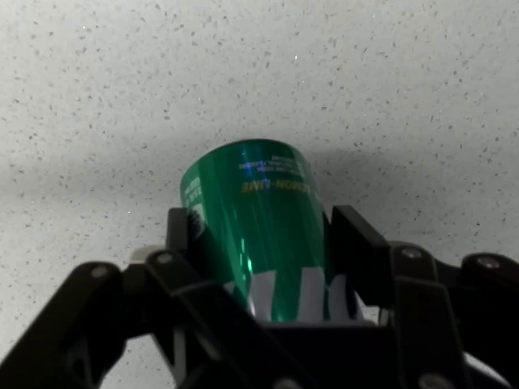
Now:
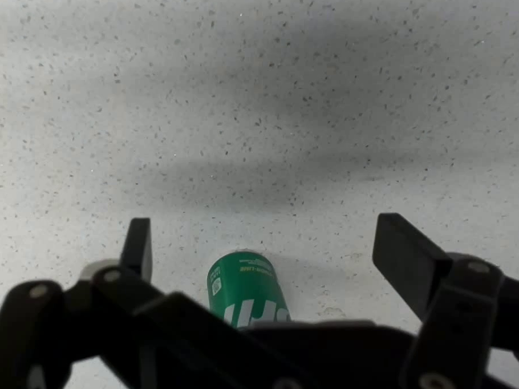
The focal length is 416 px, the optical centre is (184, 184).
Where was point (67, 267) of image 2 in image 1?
hidden
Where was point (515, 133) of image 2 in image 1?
out of view
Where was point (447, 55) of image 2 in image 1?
[497, 106]
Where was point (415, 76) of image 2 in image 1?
[465, 126]
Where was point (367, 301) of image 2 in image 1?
hidden
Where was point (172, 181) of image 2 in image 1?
hidden
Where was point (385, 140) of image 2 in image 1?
[436, 191]
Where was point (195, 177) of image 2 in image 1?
hidden
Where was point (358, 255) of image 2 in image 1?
hidden
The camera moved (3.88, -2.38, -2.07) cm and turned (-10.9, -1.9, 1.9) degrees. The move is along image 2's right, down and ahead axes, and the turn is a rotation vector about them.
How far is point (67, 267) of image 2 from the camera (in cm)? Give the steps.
Match in image 1: hidden, so can't triangulate
Depth ~ 34.3 cm
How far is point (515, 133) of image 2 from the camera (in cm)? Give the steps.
Match in image 1: out of view, so can't triangulate
Depth ~ 29.8 cm
